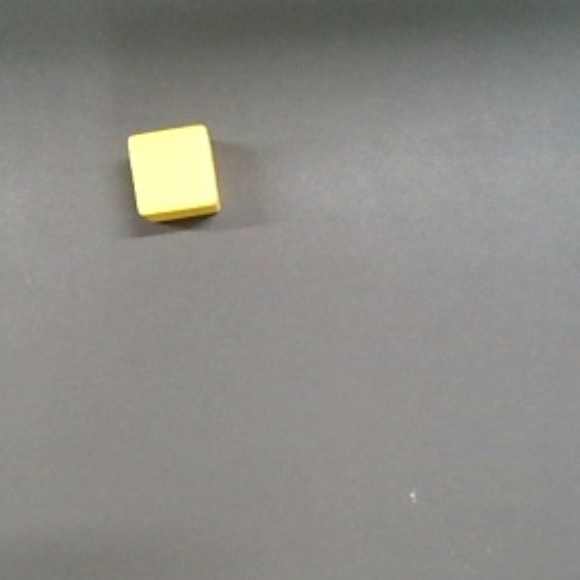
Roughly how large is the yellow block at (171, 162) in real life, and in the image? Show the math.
Real size ≈ 5.2 cm
Opposite edges: (167, 131), (180, 216)
Size in pixels = √((180 − 167)² + (216 − 131)²) = 86 px
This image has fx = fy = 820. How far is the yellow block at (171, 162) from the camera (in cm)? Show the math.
Depth = focal length × real size ÷ size in pixels = 820 × 5.2 ÷ 86 = 49.6 cm
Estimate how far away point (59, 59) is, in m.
0.548
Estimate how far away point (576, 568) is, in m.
0.573
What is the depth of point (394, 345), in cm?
56.0
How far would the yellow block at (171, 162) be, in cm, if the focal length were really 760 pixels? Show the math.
Depth = focal length × real size ÷ size in pixels = 760 × 5.2 ÷ 86 = 46.0 cm
